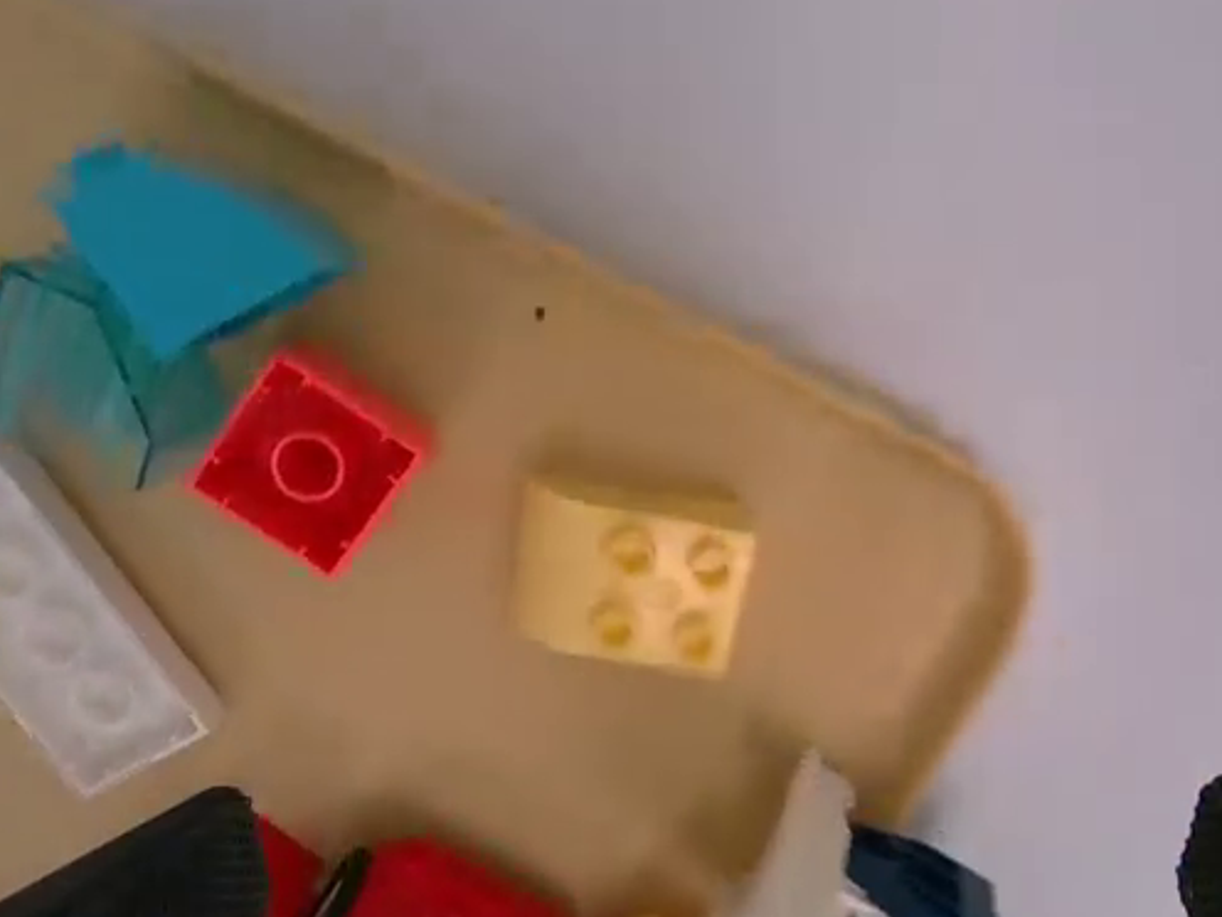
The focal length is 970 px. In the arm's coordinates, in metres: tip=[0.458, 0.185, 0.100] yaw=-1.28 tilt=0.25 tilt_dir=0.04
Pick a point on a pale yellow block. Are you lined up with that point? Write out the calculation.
Pale yellow block: at (634, 580)
Where the gripper would land: (692, 549)
Error right in the picture ≈ -0.012 m
Error up in the picture ≈ -0.007 m
Picture right, in the arm's axes = (cos(yaw), sin(yaw)) = (cos(-1.28), sin(-1.28)) = (0.287, -0.958)
Picture up, in the arm's axes = (-sin(yaw), cos(yaw)) = (0.958, 0.287)
Move = error right × picture right + error up × picture up = -0.012 × (0.287, -0.958) + (-0.007) × (0.958, 0.287) = (-0.010, 0.009) m
New position = tip + move = (0.458, 0.185) + (-0.010, 0.009) = (0.448, 0.194) m
Length of the move = √((-0.010)² + 0.009²) = 0.013 m
Lined up (within 0.02 m)? 0.013 < 0.02, so yes
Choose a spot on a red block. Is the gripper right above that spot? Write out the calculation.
Red block: at (314, 462)
Where the gripper would land: (692, 549)
Error right in the picture ≈ -0.072 m
Error up in the picture ≈ 0.020 m
Picture right, in the arm's axes = (cos(yaw), sin(yaw)) = (cos(-1.28), sin(-1.28)) = (0.287, -0.958)
Picture up, in the arm's axes = (-sin(yaw), cos(yaw)) = (0.958, 0.287)
Move = error right × picture right + error up × picture up = -0.072 × (0.287, -0.958) + 0.020 × (0.958, 0.287) = (-0.002, 0.075) m
New position = tip + move = (0.458, 0.185) + (-0.002, 0.075) = (0.456, 0.260) m
Length of the move = √((-0.002)² + 0.075²) = 0.075 m
Lined up (within 0.02 m)? 0.075 ≥ 0.02, so no
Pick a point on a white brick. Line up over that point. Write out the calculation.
White brick: at (50, 602)
Where the gripper would land: (692, 549)
Error right in the picture ≈ -0.133 m
Error up in the picture ≈ -0.010 m
Picture right, in the arm's axes = (cos(yaw), sin(yaw)) = (cos(-1.28), sin(-1.28)) = (0.287, -0.958)
Picture up, in the arm's axes = (-sin(yaw), cos(yaw)) = (0.958, 0.287)
Move = error right × picture right + error up × picture up = -0.133 × (0.287, -0.958) + (-0.010) × (0.958, 0.287) = (-0.048, 0.125) m
New position = tip + move = (0.458, 0.185) + (-0.048, 0.125) = (0.410, 0.310) m
Length of the move = √((-0.048)² + 0.125²) = 0.134 m
Lined up to begin with (within 0.02 m)? 0.134 ≥ 0.02, so no
